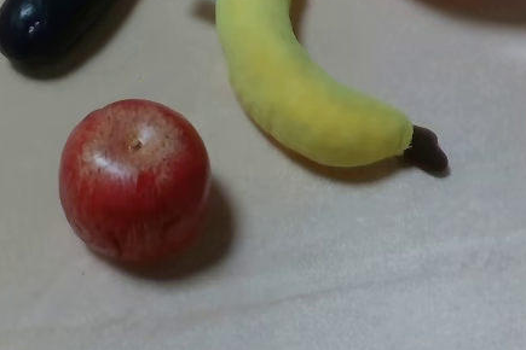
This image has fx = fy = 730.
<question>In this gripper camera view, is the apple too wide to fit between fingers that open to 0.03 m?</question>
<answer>Yes</answer>
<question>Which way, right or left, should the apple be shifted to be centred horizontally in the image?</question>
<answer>right</answer>
